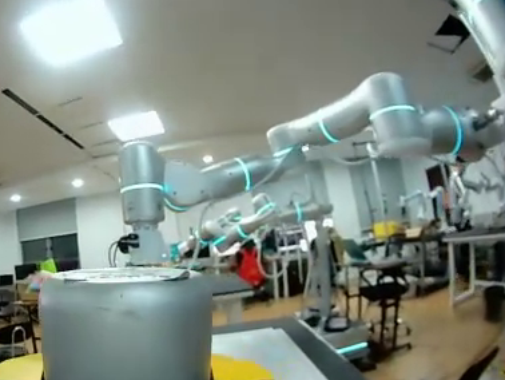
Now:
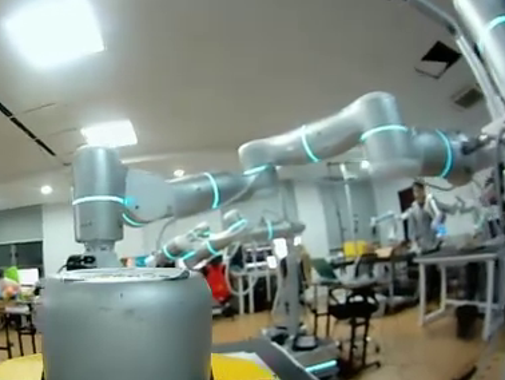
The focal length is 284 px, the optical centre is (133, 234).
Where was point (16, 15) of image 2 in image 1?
[30, 17]
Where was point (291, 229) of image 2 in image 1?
[320, 211]
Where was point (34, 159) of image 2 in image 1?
[63, 154]
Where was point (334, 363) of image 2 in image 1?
[365, 345]
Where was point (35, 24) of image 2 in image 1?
[51, 25]
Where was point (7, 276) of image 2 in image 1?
[44, 269]
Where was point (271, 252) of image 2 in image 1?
[302, 235]
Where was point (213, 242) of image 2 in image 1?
[243, 227]
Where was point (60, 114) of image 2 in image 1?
[86, 108]
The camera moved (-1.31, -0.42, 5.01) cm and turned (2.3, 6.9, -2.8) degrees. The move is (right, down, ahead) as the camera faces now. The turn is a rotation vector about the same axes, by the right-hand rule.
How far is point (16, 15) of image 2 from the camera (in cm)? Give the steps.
In image 1: (30, 17)
Lens distortion: too large to triangulate
Depth by eye ≈ 128.4 cm
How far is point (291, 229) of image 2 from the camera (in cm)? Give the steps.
In image 1: (320, 211)
Lens distortion: too large to triangulate
Depth by eye ≈ 181.9 cm
